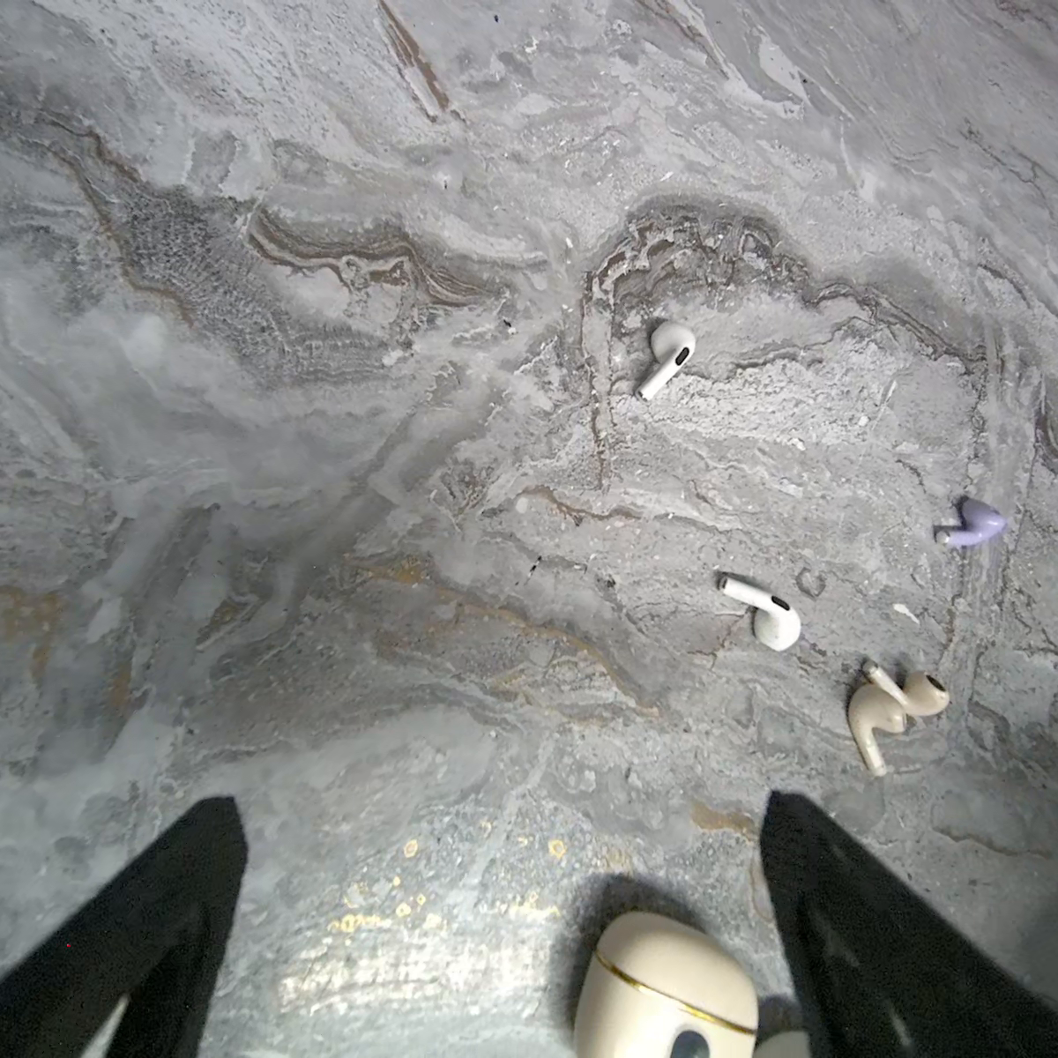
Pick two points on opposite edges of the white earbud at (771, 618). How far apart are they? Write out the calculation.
Physical span ≈ 2.8 cm
Edge pixels: (743, 581), (791, 645)
Apparent span = √((791 - 743)² + (645 - 581)²) = 80 px
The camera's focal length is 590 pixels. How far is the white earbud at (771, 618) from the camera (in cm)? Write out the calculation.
Depth = focal length × physical span / apparent span = 590 × 2.8 / 80 = 20.6 cm
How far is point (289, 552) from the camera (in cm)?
17.6
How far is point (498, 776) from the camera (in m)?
0.18
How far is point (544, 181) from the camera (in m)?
0.23
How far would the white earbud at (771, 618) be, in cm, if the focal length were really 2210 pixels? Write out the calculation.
Depth = focal length × physical span / apparent span = 2210 × 2.8 / 80 = 77.3 cm
